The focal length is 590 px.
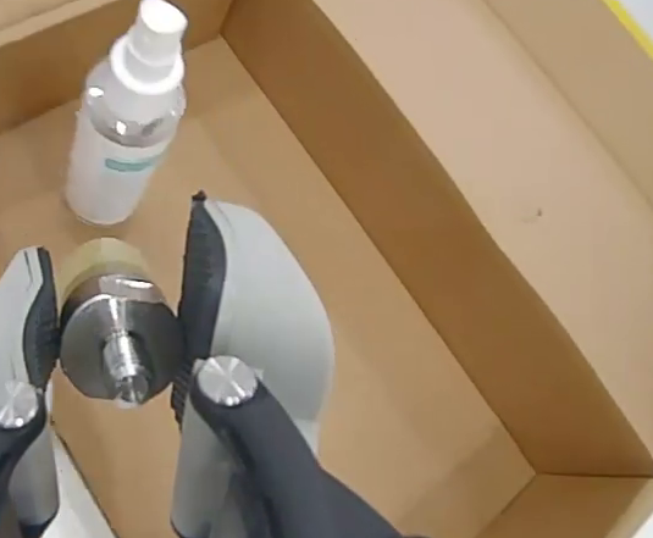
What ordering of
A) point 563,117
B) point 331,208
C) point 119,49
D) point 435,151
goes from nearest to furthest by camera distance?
point 119,49 → point 435,151 → point 331,208 → point 563,117

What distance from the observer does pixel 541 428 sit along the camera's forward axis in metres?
0.340

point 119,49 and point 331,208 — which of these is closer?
point 119,49

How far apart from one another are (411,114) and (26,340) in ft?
0.817

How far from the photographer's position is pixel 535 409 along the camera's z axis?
0.338 m

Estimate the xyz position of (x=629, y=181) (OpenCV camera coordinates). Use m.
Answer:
(0.199, -0.060, 0.459)

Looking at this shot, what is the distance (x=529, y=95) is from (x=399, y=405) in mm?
222

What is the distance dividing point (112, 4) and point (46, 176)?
0.091m

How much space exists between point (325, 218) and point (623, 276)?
0.167 meters

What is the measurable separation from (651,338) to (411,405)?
0.132 m

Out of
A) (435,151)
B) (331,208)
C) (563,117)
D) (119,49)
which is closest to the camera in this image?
(119,49)

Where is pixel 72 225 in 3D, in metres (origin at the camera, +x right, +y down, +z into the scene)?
(-0.126, -0.022, 0.275)

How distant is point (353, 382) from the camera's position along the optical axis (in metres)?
0.321

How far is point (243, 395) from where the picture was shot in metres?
0.089

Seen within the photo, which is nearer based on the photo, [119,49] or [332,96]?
[119,49]

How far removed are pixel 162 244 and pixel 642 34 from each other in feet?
5.821

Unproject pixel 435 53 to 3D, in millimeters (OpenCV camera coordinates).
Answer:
(60, -123, 358)

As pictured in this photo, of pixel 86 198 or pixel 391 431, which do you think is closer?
pixel 86 198

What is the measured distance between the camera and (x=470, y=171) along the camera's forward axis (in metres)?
0.319

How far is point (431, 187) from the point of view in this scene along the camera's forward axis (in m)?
0.313

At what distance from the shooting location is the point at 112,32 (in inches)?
10.63

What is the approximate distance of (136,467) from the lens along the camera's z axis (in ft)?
0.840

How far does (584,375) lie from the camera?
1.019 feet
